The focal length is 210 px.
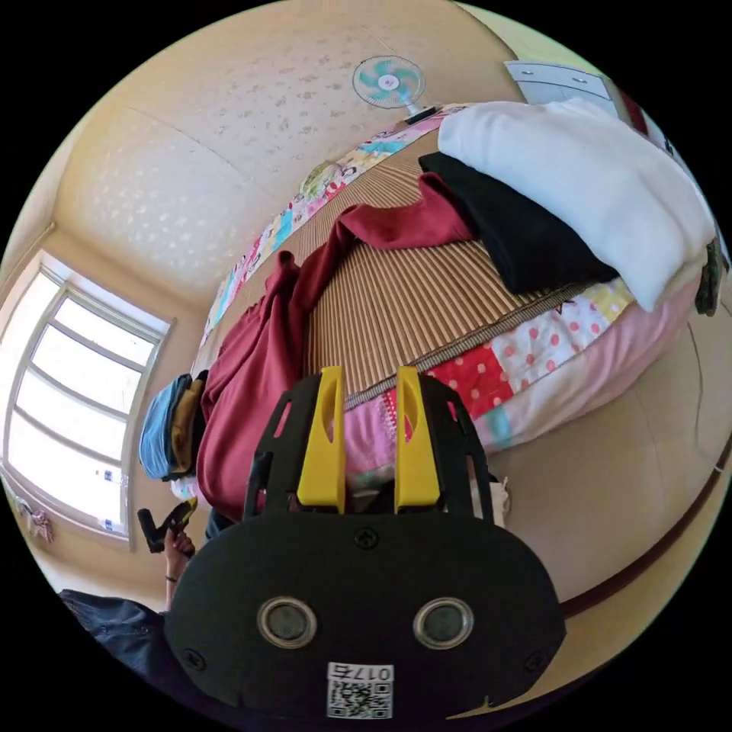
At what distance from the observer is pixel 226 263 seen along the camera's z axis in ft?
6.186

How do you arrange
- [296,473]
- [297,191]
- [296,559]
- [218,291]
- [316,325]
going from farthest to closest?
[218,291], [297,191], [316,325], [296,473], [296,559]

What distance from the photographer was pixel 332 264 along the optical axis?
48.5 cm

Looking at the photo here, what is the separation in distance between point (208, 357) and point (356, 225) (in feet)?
4.183

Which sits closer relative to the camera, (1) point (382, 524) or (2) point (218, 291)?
(1) point (382, 524)

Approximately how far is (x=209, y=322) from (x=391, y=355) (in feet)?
6.917

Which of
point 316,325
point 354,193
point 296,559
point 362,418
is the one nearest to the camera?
point 296,559

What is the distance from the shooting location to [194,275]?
72.97 inches

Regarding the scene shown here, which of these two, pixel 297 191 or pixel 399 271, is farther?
pixel 297 191

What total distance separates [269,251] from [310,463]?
1.482 metres

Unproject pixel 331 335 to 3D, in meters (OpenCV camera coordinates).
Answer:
(-0.066, -0.073, 0.398)

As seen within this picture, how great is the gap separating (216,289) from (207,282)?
0.483 feet

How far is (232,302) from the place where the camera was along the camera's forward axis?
1.243 meters

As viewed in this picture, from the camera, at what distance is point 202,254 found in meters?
1.697

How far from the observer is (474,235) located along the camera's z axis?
276 mm

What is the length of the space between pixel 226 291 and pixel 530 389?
7.213 feet

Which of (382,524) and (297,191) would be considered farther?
(297,191)

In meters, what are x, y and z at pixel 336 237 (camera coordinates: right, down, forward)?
(-0.074, -0.344, 0.473)

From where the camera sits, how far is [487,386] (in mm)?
224

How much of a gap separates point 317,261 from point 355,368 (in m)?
0.346

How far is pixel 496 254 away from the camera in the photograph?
0.717 ft

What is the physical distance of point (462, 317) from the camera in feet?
0.832

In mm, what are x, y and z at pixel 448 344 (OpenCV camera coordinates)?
(101, -37, 250)
